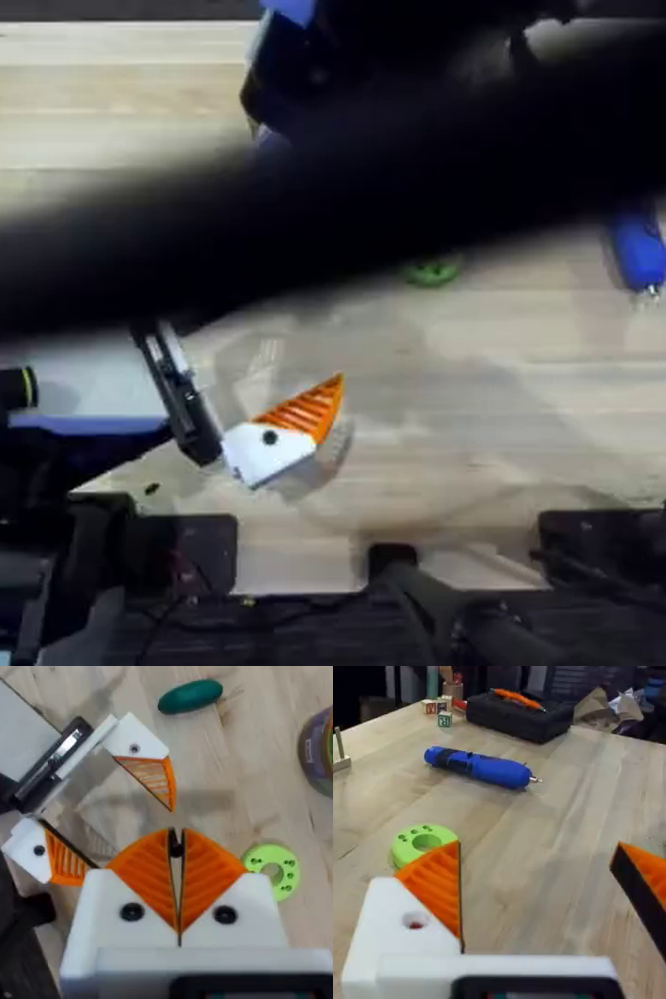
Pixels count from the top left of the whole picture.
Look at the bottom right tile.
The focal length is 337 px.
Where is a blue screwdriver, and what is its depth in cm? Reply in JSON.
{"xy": [475, 765], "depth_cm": 59.8}
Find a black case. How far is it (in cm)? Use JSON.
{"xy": [517, 712], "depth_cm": 78.3}
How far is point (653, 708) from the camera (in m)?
1.60
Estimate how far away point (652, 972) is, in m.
0.32
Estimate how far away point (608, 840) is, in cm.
49.0
